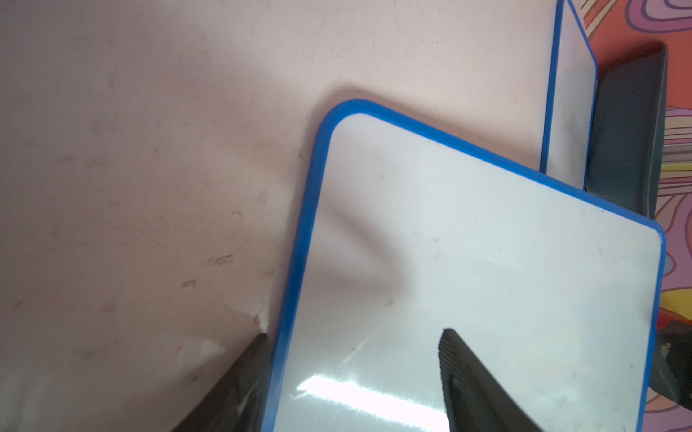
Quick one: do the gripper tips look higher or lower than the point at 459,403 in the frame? In the frame, the gripper tips appear higher than the point at 459,403.
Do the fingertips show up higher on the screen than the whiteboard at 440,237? No.
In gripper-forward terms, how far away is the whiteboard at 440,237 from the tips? Looks like 49 millimetres.
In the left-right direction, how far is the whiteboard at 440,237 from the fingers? 51 millimetres to the right, roughly.
